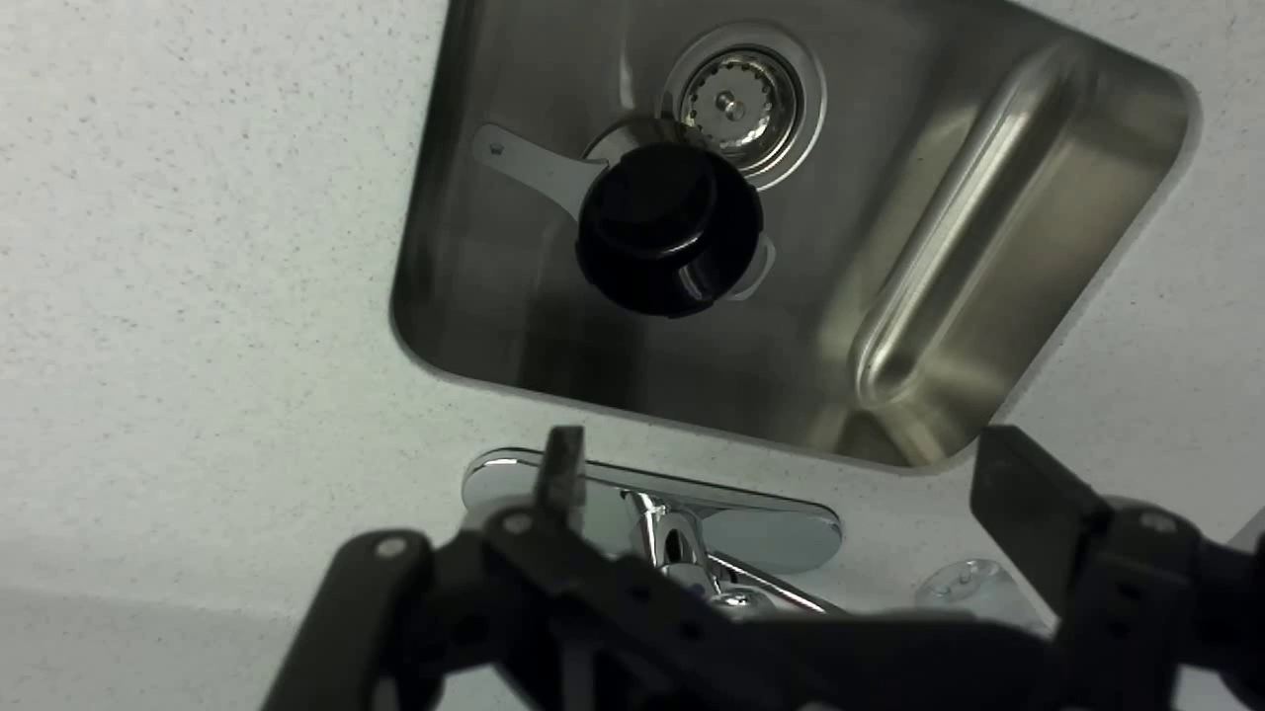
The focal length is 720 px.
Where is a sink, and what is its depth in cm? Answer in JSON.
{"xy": [771, 359], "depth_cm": 59.8}
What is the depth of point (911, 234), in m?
0.551
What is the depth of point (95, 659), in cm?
41.8
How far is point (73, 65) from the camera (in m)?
0.299
